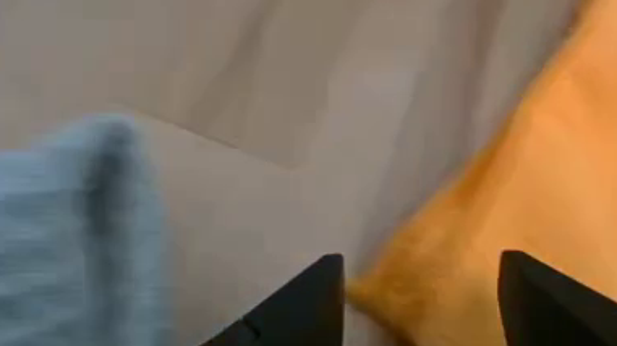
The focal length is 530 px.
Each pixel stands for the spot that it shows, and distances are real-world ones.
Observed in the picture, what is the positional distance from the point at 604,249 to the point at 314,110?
0.092m

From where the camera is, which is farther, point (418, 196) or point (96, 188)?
point (418, 196)

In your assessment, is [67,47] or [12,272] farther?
[67,47]

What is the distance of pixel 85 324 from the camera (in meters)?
0.087

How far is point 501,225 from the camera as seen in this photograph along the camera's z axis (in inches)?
5.23

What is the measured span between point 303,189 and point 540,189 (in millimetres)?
66

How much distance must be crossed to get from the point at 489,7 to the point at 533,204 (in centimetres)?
8.4

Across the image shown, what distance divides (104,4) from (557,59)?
0.465 ft

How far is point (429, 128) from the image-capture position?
6.11 inches

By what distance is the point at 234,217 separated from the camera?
131 mm

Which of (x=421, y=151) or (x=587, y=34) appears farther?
(x=587, y=34)

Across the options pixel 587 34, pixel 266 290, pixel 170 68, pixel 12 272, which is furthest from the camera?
pixel 587 34

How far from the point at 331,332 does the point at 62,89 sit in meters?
0.094

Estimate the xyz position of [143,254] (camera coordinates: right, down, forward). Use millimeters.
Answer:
(-30, 15, 101)

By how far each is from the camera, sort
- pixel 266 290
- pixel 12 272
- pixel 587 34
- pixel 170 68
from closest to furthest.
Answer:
1. pixel 12 272
2. pixel 266 290
3. pixel 170 68
4. pixel 587 34

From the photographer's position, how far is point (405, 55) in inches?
6.55

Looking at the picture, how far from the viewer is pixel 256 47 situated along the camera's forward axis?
15.6 centimetres

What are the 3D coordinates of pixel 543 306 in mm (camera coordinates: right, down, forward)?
(37, 21, 79)

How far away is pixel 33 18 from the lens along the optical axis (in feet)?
0.476

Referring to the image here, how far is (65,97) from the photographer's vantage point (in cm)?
13.7

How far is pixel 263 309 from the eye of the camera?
78 millimetres

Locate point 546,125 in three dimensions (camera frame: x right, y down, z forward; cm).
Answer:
(7.2, -1.4, 15.2)

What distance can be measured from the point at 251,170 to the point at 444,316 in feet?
0.197
